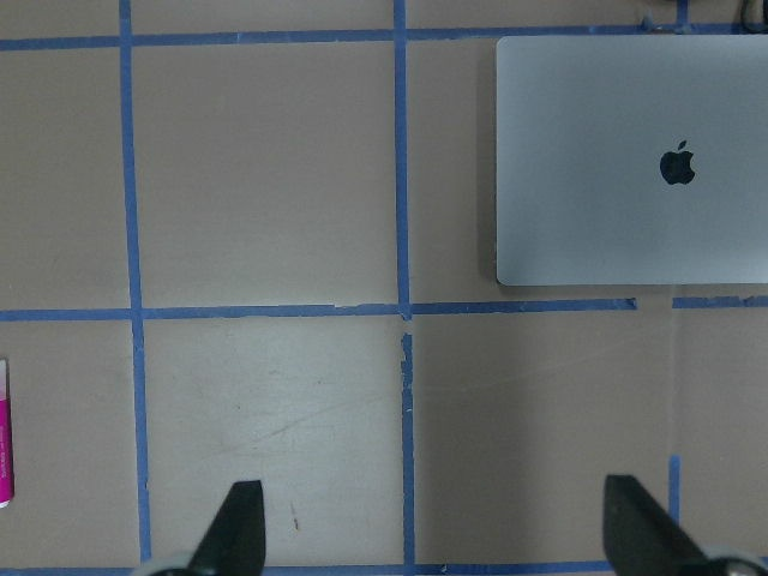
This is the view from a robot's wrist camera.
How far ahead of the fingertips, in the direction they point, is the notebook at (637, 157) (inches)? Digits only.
13.3
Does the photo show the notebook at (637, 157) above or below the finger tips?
above
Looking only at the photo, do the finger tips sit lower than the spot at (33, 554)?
no
